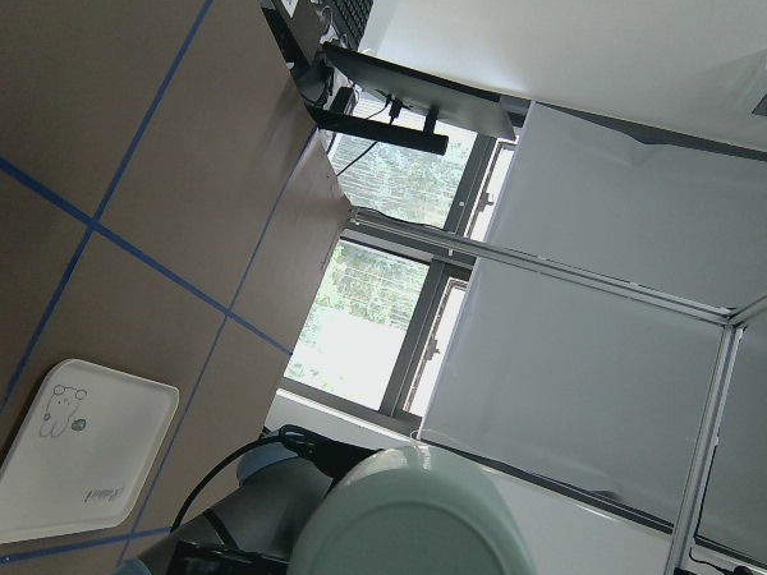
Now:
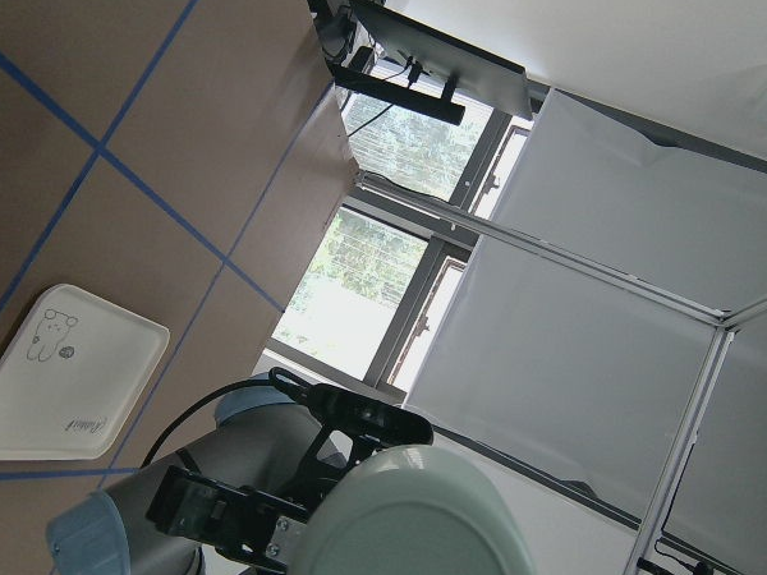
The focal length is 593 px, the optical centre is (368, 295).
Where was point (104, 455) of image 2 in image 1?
[125, 521]
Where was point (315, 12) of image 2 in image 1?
[291, 62]
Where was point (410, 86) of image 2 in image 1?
[393, 121]
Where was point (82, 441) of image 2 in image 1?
[102, 510]
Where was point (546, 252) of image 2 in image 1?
[545, 268]
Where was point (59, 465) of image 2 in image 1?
[81, 537]
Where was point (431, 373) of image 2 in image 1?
[446, 396]
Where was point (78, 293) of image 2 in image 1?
[85, 366]
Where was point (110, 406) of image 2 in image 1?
[127, 472]
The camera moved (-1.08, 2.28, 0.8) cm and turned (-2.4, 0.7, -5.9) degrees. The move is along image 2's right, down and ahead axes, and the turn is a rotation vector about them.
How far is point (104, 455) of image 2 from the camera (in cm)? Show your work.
In image 1: (125, 521)
Lens distortion: small
With the camera's turn undone = (125, 521) rotated by (2.4, -0.7, 5.9) degrees = (99, 468)
Shift in y = 468 - 455 = 13 px
Pixels from centre = 468 - 295 = 173 px
Depth = (focal length × move down - pixels from centre × move ahead) / shift = (593 × 2.28 - 173 × 0.8) / 13 = (1352.04 - 138.4) / 13 = 1213.64 / 13 = 93.4 cm
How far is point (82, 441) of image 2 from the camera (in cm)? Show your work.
In image 1: (102, 510)
Lens distortion: small
With the camera's turn undone = (102, 510) rotated by (2.4, -0.7, 5.9) degrees = (78, 455)
Shift in y = 455 - 441 = 14 px
Pixels from centre = 455 - 295 = 160 px
Depth = (focal length × move down - pixels from centre × move ahead) / shift = (593 × 2.28 - 160 × 0.8) / 14 = (1352.04 - 128) / 14 = 1224.04 / 14 = 87.4 cm
